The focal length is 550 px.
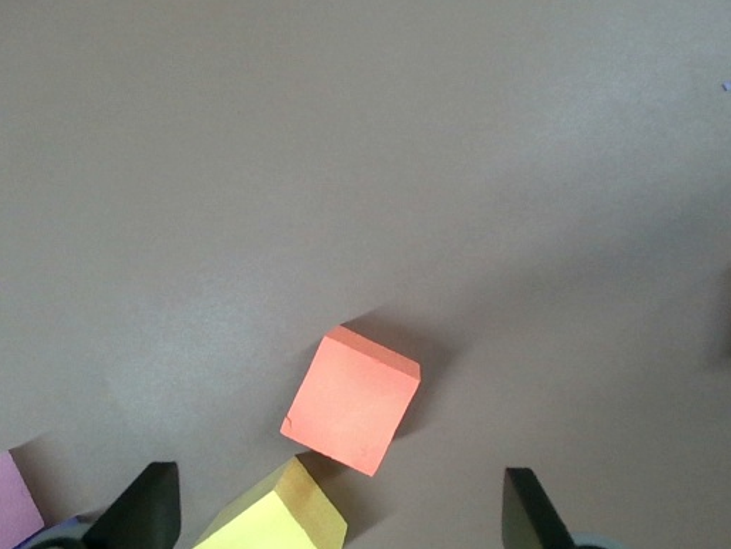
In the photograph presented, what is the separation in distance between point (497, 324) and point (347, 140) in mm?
155

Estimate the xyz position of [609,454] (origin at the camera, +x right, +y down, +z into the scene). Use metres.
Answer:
(0.159, 0.117, 0.351)

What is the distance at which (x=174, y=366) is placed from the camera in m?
0.376

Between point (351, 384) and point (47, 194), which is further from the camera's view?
point (47, 194)

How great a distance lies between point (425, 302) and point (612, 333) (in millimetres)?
121

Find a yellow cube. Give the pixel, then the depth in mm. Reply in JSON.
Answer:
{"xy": [269, 542], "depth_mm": 312}

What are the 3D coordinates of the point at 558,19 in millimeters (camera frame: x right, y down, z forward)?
(122, -162, 349)

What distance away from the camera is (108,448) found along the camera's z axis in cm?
38.2

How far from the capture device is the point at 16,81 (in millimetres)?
382

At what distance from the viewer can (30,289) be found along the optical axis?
384 mm

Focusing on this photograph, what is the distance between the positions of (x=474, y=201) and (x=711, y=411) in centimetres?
20.4

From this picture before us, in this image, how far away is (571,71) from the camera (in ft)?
1.146

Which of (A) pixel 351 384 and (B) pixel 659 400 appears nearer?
(A) pixel 351 384

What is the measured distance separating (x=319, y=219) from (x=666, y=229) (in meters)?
0.223

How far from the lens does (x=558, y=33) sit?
1.147 ft

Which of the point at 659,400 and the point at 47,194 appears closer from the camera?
the point at 659,400

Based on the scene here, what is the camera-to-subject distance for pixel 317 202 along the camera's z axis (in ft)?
1.199

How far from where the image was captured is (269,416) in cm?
37.2
